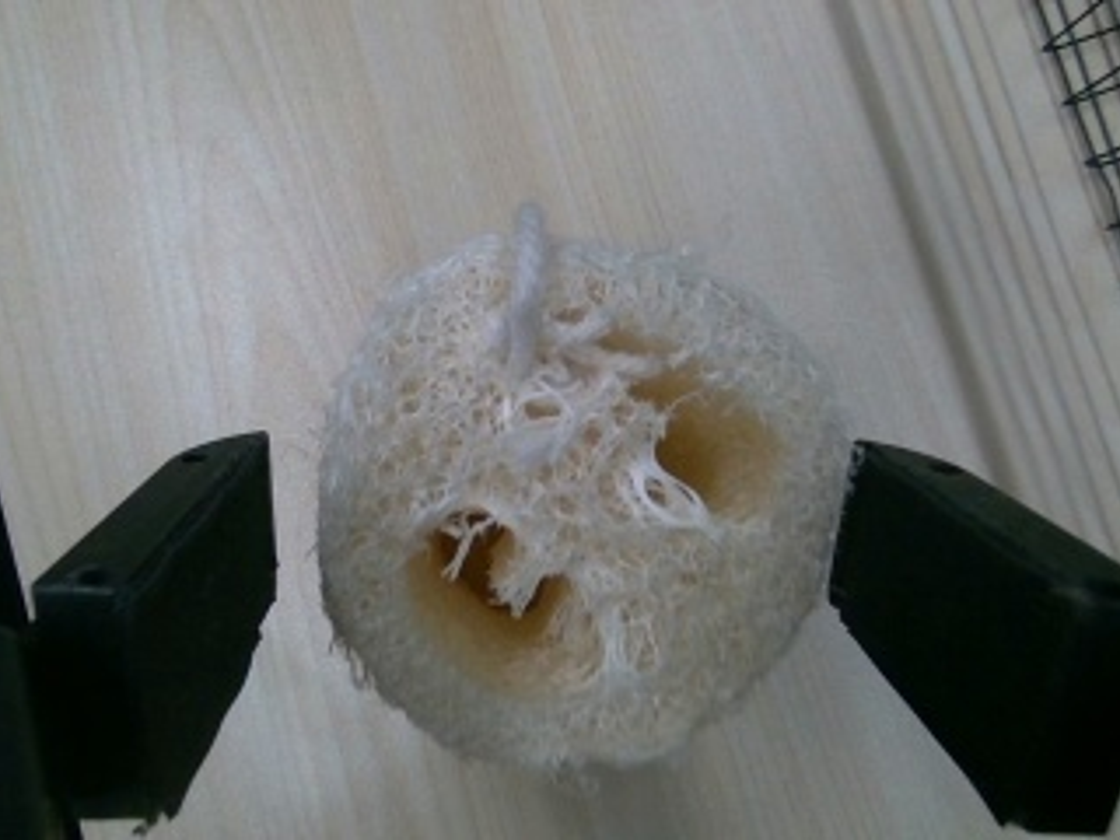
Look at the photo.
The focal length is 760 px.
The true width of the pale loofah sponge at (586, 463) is 5.9cm.
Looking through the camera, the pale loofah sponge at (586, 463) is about 8.4cm away.
